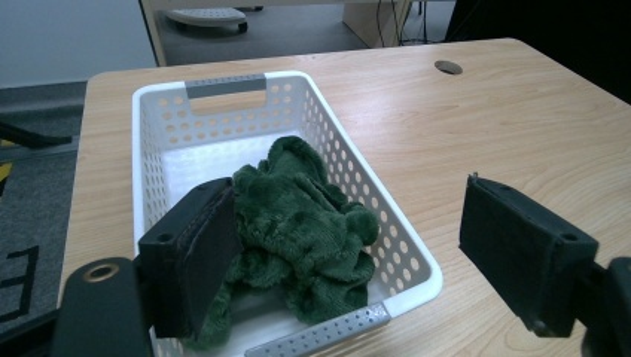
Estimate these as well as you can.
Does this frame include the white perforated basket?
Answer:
Yes
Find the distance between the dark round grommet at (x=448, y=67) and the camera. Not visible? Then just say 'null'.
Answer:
Approx. 554 mm
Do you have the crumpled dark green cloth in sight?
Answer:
Yes
